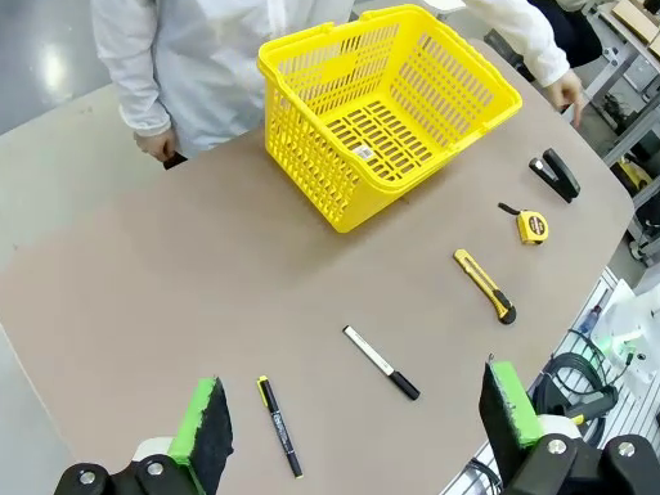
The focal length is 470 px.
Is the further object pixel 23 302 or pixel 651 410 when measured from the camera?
pixel 651 410

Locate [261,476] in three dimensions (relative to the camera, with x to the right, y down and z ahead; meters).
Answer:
(-0.080, 0.273, 0.506)

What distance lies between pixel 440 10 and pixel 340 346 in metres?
0.96

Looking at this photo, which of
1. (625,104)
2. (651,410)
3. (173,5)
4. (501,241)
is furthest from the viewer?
(625,104)

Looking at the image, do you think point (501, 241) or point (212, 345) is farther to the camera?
point (501, 241)

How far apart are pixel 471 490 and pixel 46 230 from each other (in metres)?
1.53

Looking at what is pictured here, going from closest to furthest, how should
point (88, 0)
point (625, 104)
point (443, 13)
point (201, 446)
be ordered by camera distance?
point (201, 446)
point (443, 13)
point (88, 0)
point (625, 104)

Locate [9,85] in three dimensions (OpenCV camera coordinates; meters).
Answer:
(-1.421, -0.714, 1.635)

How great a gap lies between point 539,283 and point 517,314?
86mm

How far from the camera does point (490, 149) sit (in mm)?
875

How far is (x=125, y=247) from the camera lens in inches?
22.95

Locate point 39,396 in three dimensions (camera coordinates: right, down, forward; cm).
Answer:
(-34.9, 18.2, 46.6)

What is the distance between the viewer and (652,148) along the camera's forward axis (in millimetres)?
2338

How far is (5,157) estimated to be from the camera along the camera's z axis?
1.50 m

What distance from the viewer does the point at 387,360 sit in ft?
2.03

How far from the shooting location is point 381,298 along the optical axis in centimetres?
65.8

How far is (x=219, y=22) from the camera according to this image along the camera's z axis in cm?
57.1

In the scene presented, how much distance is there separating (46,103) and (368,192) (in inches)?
68.66

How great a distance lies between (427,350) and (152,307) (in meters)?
0.38

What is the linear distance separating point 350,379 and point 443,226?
304mm

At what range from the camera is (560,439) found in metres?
0.10

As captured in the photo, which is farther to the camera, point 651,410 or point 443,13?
point 443,13

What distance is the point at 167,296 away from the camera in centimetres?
57.2
